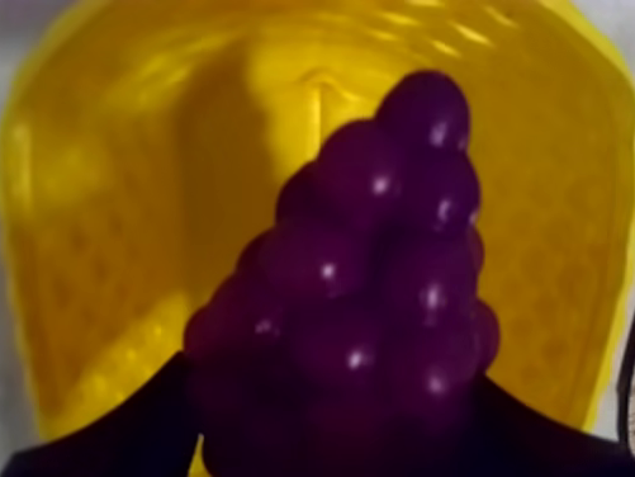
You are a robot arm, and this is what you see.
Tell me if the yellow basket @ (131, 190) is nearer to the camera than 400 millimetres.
Yes
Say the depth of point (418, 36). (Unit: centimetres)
17.7
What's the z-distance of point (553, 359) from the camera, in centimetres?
17.1
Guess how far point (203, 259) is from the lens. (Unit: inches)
8.9
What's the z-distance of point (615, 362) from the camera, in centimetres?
26.8
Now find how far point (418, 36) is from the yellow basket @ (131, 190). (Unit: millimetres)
127
